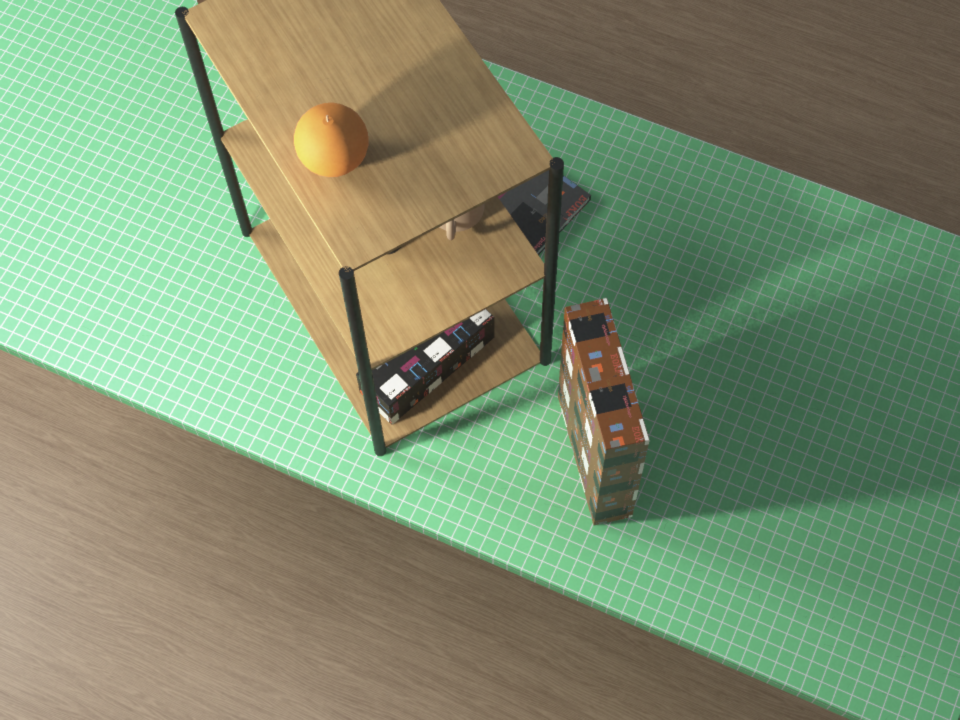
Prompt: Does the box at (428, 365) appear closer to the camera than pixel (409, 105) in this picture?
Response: No.

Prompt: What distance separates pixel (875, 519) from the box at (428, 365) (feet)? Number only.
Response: 2.2

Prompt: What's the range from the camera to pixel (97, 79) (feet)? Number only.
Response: 8.3

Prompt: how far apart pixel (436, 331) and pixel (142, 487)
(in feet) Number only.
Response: 4.5

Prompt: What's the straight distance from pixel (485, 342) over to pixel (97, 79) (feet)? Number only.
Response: 2.6

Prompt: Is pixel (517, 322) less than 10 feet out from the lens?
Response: Yes.

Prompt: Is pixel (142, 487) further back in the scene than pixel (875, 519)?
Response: Yes.

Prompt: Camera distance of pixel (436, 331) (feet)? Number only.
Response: 6.6

